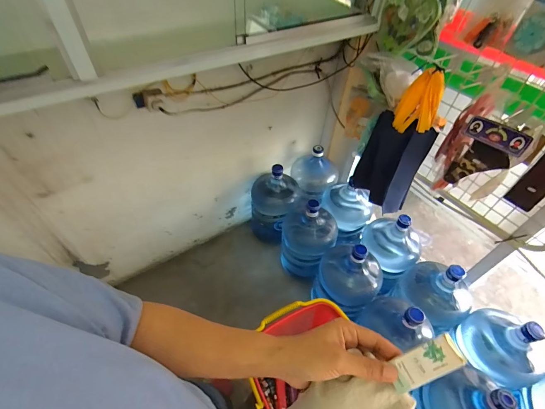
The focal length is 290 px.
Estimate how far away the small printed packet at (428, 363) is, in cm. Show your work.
Edge pixels: (393, 384), (460, 352)
True size: about 7.3 cm
Size in pixels = sqrt((460 - 393)^2 + (384 - 352)^2) = 74 px
Depth = focal length * true size / size in pixels = 290 * 7.3 / 74 = 28.6 cm
